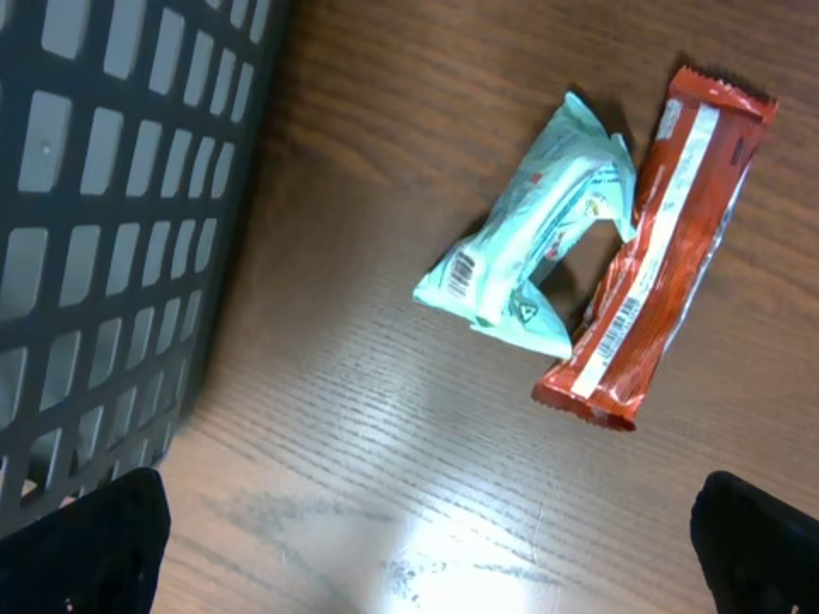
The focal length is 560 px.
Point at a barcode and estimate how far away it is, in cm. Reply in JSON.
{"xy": [620, 326], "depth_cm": 26.1}
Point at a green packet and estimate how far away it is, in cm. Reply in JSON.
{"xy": [570, 186], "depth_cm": 23.9}
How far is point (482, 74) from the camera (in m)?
0.28
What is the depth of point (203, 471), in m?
0.34
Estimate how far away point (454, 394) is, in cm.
30.8
